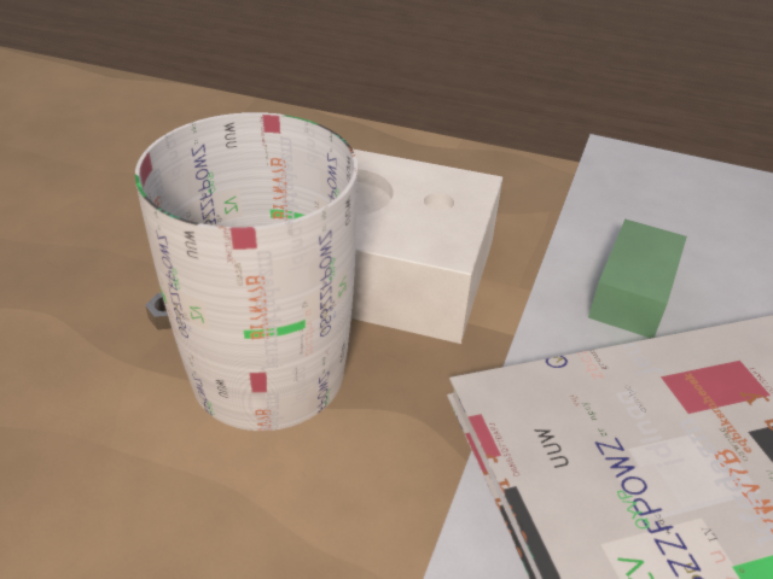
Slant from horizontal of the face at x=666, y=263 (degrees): 0°
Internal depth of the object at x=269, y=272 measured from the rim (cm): 9.8cm
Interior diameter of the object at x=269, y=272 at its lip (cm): 7.2cm
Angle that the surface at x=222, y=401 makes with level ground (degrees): 85°
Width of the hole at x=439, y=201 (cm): 1.5cm
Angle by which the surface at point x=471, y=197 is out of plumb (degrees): 90°
